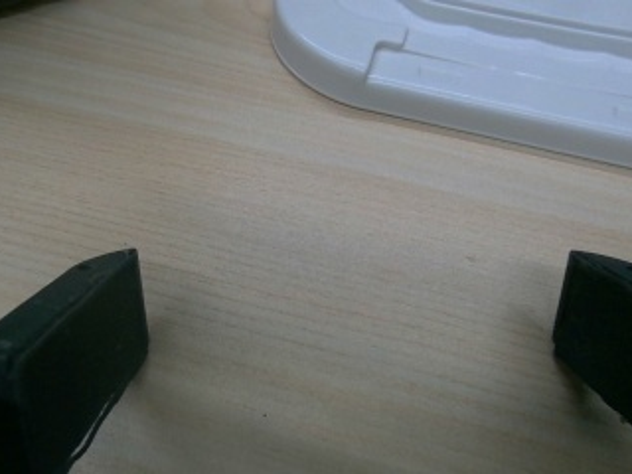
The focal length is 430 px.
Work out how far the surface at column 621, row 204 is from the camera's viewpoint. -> 115 millimeters.
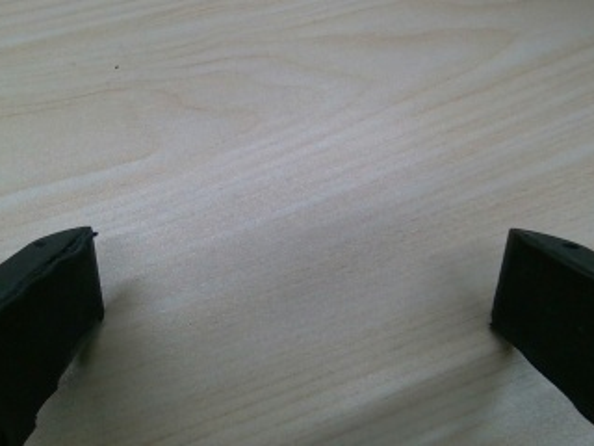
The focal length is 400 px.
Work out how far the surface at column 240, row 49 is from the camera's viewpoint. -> 135 millimeters.
